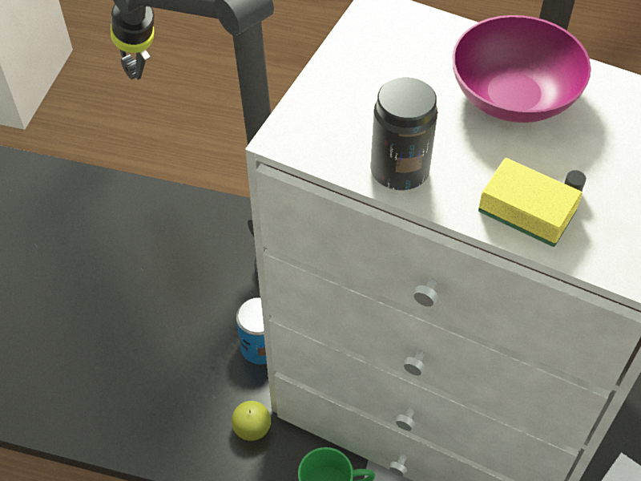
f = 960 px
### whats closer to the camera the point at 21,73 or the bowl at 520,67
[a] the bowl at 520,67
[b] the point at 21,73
a

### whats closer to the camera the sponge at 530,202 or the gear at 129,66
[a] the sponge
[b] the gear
a

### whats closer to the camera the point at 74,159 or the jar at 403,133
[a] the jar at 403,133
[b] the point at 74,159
a

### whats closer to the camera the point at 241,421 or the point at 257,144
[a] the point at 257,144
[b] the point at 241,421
a

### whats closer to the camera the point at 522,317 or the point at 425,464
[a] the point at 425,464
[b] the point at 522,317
b

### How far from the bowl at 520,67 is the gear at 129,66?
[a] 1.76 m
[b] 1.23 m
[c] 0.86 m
c

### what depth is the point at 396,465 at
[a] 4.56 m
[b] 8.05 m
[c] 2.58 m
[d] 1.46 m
d

